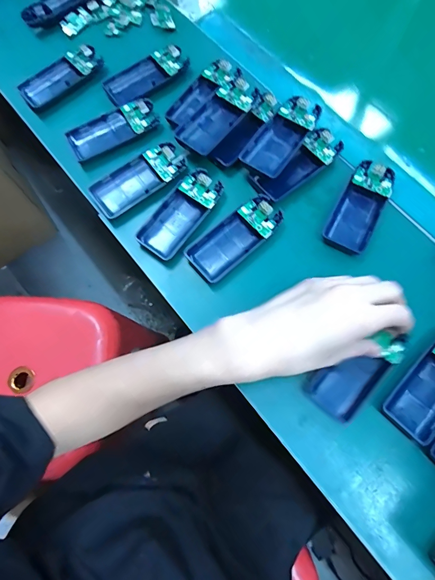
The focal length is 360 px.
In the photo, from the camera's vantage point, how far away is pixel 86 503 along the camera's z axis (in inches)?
14.91

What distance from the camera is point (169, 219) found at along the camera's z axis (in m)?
0.366

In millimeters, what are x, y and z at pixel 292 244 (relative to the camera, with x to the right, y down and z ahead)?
(77, -47, 365)

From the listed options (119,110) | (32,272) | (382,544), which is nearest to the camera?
(382,544)

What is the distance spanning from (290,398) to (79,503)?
0.840 feet

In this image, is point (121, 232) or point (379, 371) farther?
point (121, 232)

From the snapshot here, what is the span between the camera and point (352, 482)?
302 mm

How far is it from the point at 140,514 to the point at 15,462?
0.167 meters

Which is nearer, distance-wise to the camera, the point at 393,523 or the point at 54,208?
the point at 393,523

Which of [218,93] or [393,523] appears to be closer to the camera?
[393,523]

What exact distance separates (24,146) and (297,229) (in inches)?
47.12

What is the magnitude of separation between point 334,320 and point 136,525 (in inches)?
11.96

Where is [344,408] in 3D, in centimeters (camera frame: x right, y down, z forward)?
(11.1, 10.3, 31.1)

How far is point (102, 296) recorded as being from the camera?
1144 millimetres

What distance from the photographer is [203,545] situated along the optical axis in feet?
1.220

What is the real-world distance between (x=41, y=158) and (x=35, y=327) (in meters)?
0.853

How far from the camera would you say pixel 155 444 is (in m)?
0.467

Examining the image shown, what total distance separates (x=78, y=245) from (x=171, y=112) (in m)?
0.849

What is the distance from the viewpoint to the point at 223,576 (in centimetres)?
35.4

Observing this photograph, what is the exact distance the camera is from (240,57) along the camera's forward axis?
17.94 inches

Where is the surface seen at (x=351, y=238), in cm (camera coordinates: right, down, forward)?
(13.5, -5.2, 35.9)

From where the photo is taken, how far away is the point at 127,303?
1.146 metres

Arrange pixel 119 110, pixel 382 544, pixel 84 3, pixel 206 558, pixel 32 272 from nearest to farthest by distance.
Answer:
1. pixel 382 544
2. pixel 206 558
3. pixel 119 110
4. pixel 84 3
5. pixel 32 272
